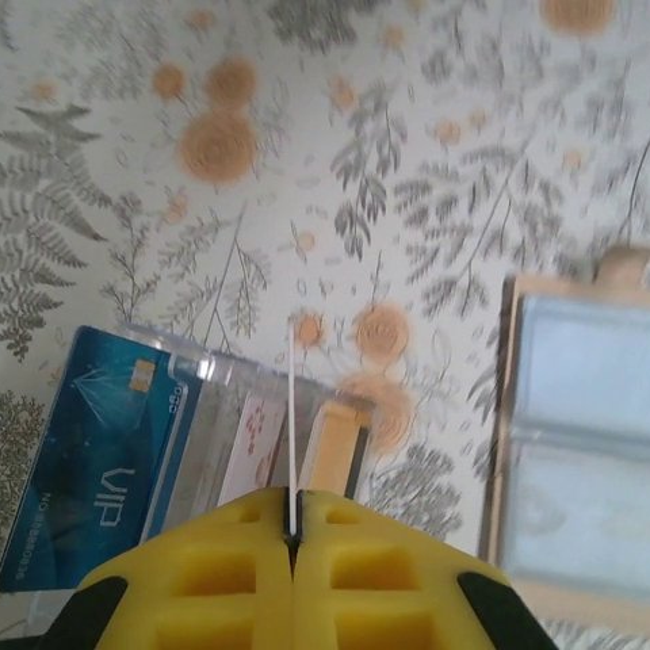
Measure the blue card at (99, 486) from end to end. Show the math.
Physical span ≈ 8.5 cm
Endpoints: (66, 587), (146, 345)
Span in the image = √((146 - 66)² + (587 - 345)²) = 255 px
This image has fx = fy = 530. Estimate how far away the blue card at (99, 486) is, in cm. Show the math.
Distance = focal length × physical span / span in the image = 530 × 8.5 / 255 = 17.7 cm
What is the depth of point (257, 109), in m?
0.31
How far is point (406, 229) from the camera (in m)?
0.28
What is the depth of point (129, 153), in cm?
31.0
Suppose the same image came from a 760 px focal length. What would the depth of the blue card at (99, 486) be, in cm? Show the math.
Distance = focal length × physical span / span in the image = 760 × 8.5 / 255 = 25.3 cm
